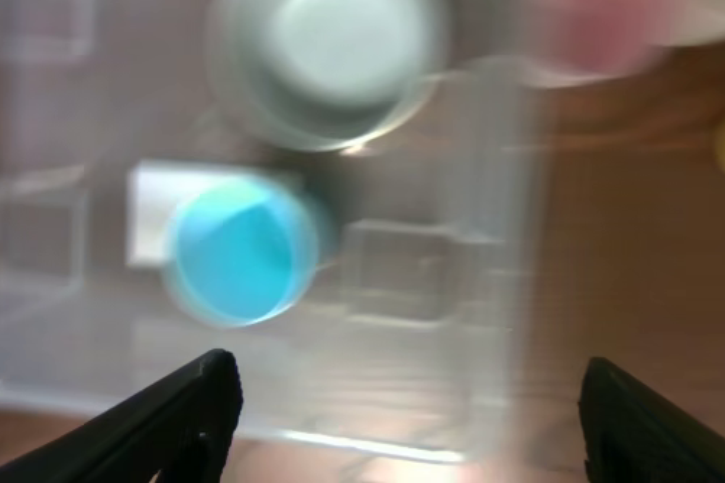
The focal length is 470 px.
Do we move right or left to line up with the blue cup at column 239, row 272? left
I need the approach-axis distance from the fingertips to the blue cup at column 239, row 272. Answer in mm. about 168 millimetres
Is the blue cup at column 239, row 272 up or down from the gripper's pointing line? down
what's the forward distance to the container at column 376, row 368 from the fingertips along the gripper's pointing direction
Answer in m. about 0.192 metres
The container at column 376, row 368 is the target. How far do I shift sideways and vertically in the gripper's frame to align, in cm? left: 2.1 centimetres and down: 16.6 centimetres
